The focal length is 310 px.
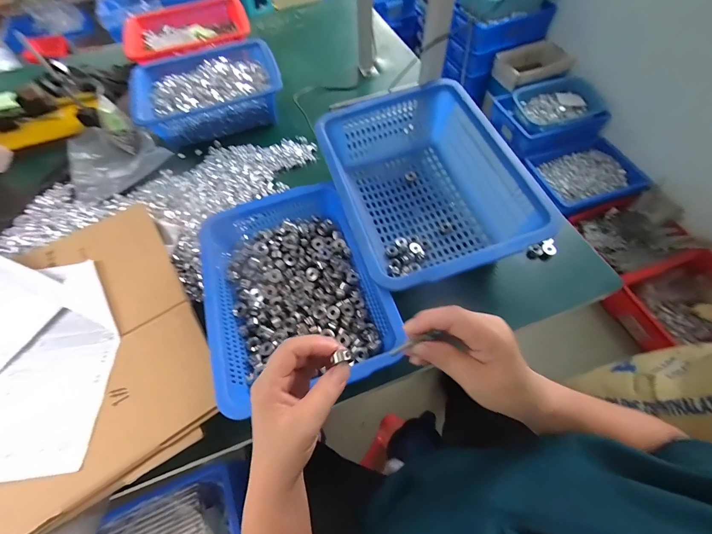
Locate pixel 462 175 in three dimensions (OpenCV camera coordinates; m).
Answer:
(0.195, -0.168, 0.570)

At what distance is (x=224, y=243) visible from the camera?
0.487 meters

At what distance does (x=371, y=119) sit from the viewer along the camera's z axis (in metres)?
0.583

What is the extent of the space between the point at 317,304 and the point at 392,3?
2213mm

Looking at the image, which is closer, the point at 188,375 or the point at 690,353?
the point at 188,375

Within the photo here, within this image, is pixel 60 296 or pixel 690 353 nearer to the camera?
pixel 60 296

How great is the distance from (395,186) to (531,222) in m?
0.256

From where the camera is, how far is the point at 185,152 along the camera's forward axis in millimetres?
710

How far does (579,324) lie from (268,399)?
1419 mm

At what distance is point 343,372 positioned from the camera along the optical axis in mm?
272

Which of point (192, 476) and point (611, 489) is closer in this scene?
point (611, 489)

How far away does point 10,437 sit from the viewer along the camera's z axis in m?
0.365

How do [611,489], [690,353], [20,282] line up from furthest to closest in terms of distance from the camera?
[690,353], [20,282], [611,489]

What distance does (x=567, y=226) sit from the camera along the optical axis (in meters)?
0.538

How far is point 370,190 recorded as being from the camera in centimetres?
60.9

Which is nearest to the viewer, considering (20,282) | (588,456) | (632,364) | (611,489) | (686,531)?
(686,531)

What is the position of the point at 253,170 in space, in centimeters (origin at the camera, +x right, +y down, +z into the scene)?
(-21.2, -20.0, 64.7)

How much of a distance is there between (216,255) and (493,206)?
44.8 centimetres

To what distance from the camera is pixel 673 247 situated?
1.181 m

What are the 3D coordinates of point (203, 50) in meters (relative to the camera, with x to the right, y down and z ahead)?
(-0.392, -0.557, 0.801)

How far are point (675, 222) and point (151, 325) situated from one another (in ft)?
5.584

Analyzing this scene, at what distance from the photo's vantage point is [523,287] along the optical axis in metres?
0.550

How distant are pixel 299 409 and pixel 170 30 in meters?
1.098
